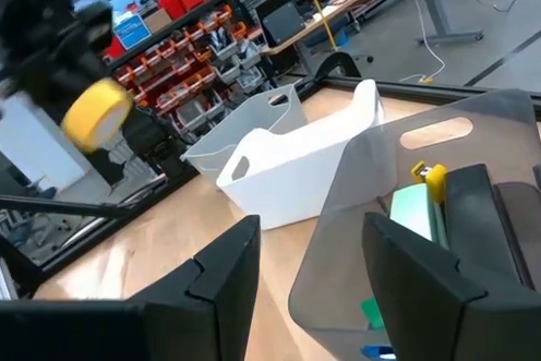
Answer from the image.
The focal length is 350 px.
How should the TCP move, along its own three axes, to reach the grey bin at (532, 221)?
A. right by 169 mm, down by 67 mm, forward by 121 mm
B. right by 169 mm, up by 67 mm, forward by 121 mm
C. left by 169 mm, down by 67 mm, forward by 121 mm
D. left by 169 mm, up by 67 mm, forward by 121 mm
A
